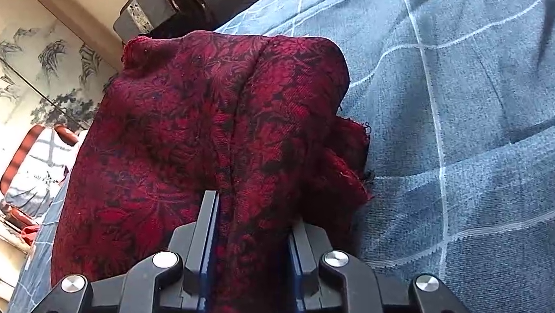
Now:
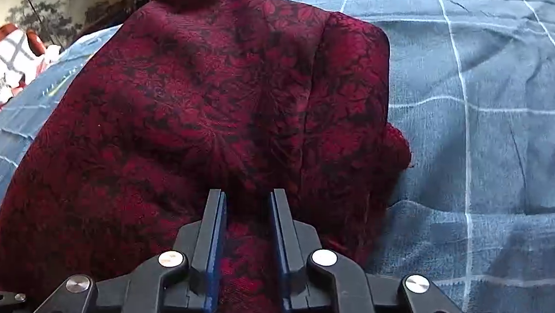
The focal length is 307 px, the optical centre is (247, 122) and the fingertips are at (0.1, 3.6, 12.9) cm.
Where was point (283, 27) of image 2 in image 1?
[216, 71]
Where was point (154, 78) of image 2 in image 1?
[121, 161]
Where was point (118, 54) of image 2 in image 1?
[96, 140]
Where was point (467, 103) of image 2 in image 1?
[422, 45]
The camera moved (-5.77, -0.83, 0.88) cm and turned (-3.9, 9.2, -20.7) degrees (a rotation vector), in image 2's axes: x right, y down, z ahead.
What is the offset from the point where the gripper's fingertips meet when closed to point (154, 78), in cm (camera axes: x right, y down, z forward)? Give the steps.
Match in image 1: (121, 161)
Lens distortion: small
Corrected for the turn = (121, 161) rotated by (3.9, -9.2, 20.7) degrees = (57, 83)
Shift in x = 57 - 154 = -97 px
Pixels from centre = 57 - 247 = -190 px
Depth = (focal length * move right - pixels from centre * move ahead) / shift = (307 * (-5.77) - (-190) * 0.88) / (-97) = (-1771.39 - (-167.2)) / (-97) = -1604.19 / (-97) = 16.5 cm
Right of the camera: about -5.2 cm
Down from the camera: about -2.4 cm
From the fingertips = (right, down, depth) - fingertips = (-5.2, -2.4, 16.5) - (0.1, 3.6, 12.9) = (-5.3, -6.0, 3.6) cm
Between the fingers? no
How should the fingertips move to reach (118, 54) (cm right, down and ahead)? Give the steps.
Match in image 1: (96, 140)
Lens distortion: too large to triangulate
Estimated depth: about 17.8 cm
Right of the camera: about -8.1 cm
Down from the camera: about -4.3 cm
From the fingertips = (right, down, depth) - fingertips = (-8.1, -4.3, 17.8) - (0.1, 3.6, 12.9) = (-8.2, -7.9, 4.9) cm
Between the fingers? no
